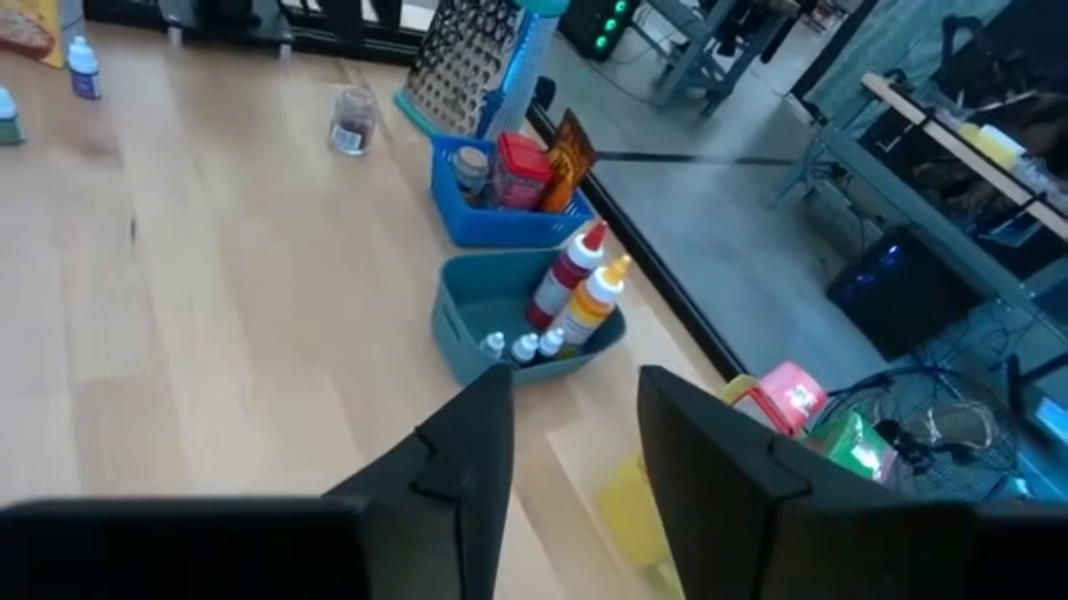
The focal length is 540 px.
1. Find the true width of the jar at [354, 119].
41 mm
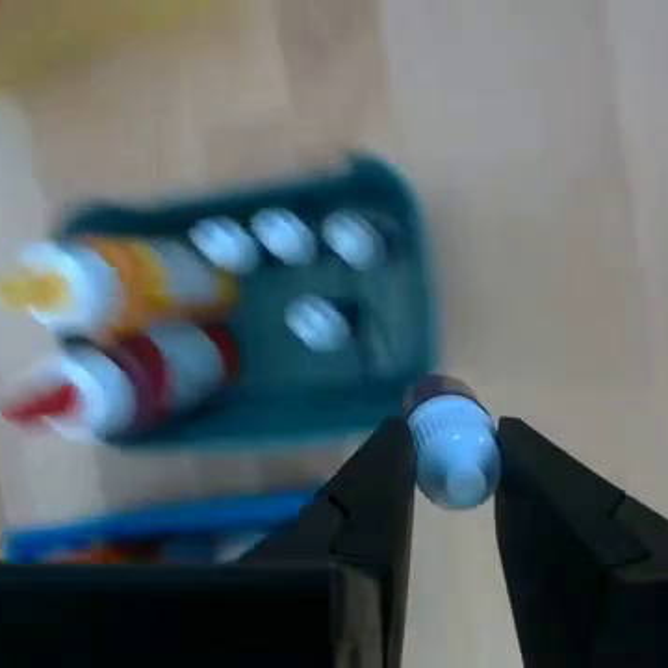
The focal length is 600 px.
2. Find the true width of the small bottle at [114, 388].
30 mm
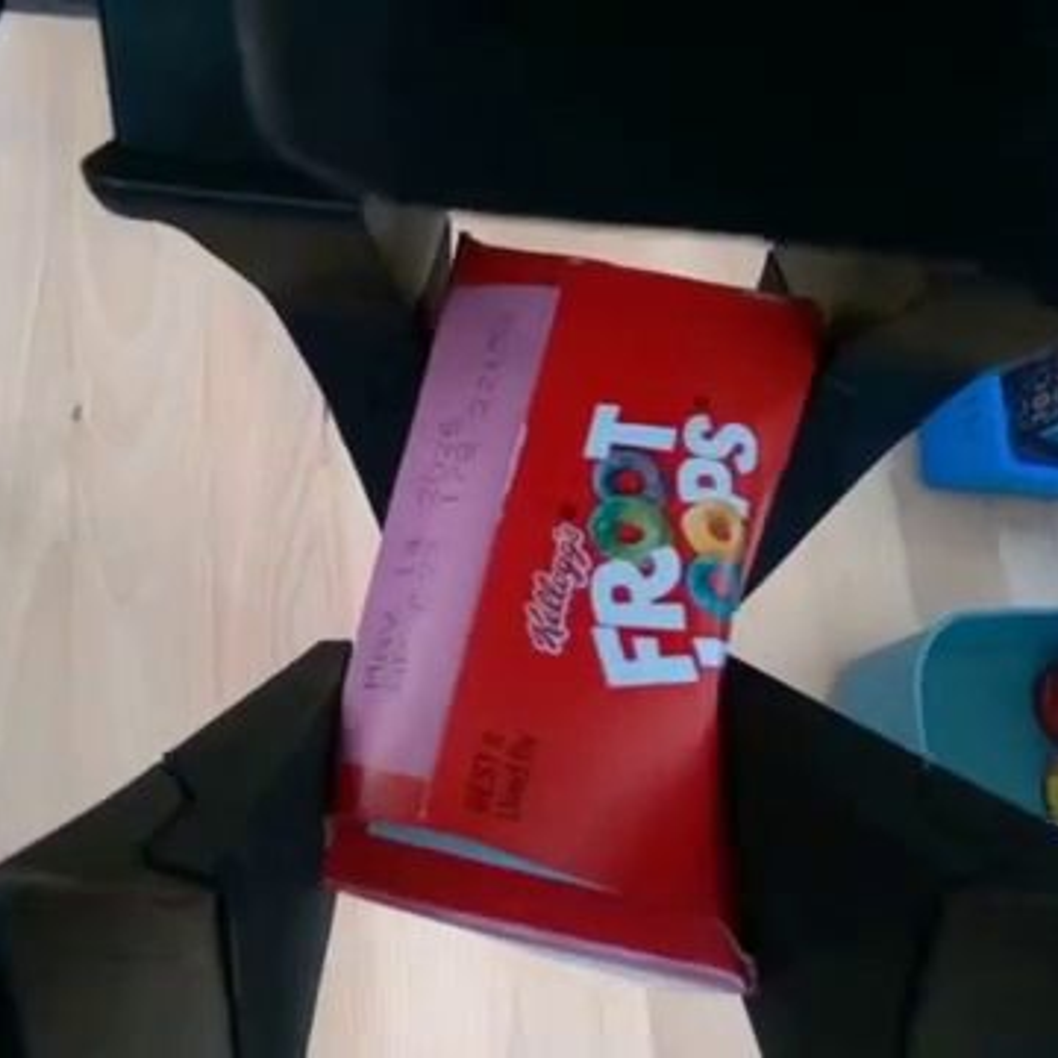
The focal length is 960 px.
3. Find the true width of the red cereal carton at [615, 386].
34 mm
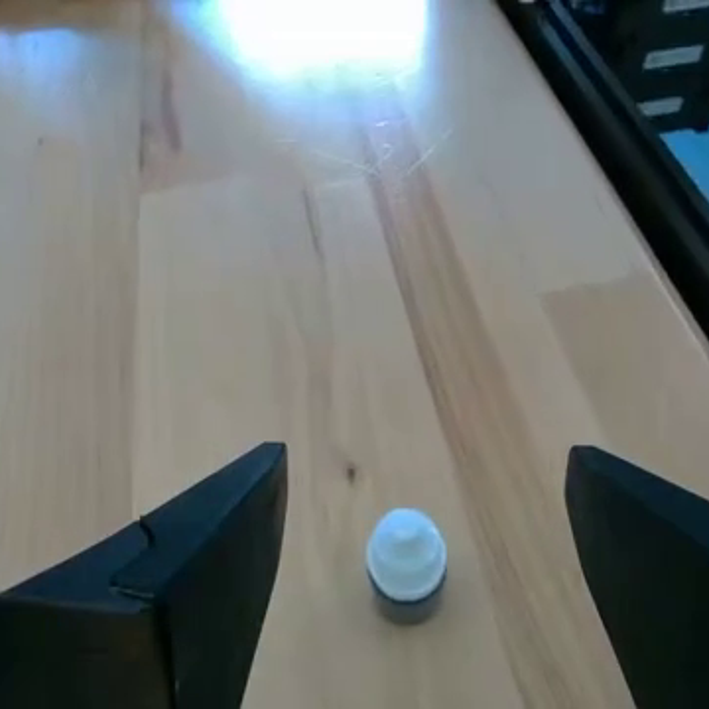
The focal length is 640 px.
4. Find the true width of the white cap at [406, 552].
17 mm
